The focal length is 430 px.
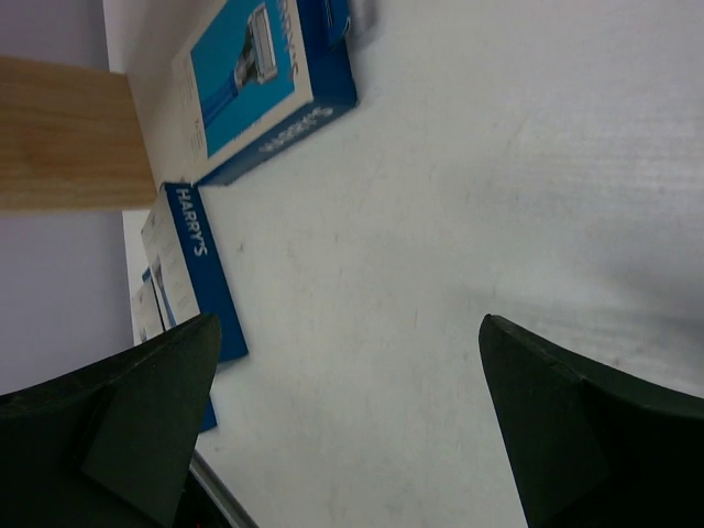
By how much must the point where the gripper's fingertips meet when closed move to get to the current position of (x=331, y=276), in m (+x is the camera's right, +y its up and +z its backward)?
(-0.010, 0.009, -0.150)

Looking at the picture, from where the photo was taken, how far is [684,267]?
0.15 metres

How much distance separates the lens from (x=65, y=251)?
67.6cm

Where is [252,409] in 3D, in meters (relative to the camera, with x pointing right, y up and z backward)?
(-0.094, -0.143, -0.419)

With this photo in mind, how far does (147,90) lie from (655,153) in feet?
1.80

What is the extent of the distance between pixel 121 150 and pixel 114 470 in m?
0.55

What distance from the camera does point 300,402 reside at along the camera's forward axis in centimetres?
35.0

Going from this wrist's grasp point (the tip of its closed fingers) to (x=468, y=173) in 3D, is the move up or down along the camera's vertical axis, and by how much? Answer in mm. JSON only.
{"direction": "up", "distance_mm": 62}

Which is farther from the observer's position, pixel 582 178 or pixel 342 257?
pixel 342 257

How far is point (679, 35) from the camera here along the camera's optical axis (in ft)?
0.47

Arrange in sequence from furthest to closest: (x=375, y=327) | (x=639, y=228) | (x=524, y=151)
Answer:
(x=375, y=327), (x=524, y=151), (x=639, y=228)

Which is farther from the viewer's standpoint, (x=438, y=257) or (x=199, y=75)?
(x=199, y=75)

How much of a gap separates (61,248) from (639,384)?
0.78 meters

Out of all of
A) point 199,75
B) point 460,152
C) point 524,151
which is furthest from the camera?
point 199,75

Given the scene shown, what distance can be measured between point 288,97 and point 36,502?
23.1 cm

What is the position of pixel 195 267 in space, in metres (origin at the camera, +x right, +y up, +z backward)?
(-0.147, -0.005, -0.413)

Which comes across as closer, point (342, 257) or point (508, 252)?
point (508, 252)

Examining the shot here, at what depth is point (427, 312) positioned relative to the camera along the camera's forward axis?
0.783ft

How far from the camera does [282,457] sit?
0.39 metres

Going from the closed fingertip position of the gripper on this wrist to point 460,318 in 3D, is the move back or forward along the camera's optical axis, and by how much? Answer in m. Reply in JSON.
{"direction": "forward", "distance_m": 0.073}

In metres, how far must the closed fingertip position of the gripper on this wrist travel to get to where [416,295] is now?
0.10

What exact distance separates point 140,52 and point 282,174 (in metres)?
0.35

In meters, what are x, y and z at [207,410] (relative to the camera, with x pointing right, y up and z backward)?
(-0.161, -0.168, -0.488)

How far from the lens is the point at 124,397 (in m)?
0.09

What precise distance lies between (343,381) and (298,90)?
191 mm

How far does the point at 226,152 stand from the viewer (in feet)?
1.06

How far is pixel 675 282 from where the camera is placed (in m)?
0.15
